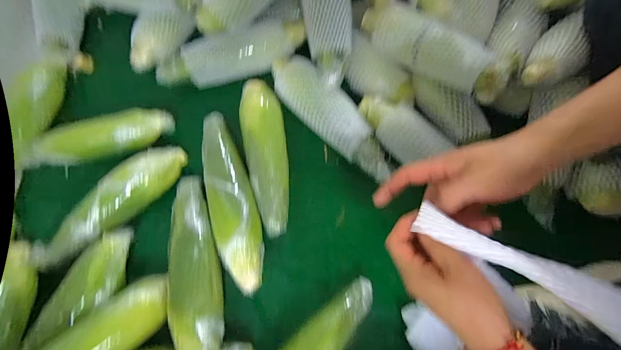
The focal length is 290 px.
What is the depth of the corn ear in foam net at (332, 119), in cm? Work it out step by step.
Endpoints: (274, 61), (392, 171)
Actual span ≈ 25.3 cm
Span in pixels = sqrt((392 - 274)^2 + (171 - 61)^2) = 161 px
Distance from the camera = focal length * actual span / span in pixels = 290 * 25.3 / 161 = 45.6 cm
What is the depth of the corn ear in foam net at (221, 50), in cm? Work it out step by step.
Endpoints: (155, 76), (304, 36)
Actual span ≈ 26.1 cm
Span in pixels = sqrt((304 - 155)^2 + (76 - 36)^2) = 154 px
Distance from the camera = focal length * actual span / span in pixels = 290 * 26.1 / 154 = 49.1 cm
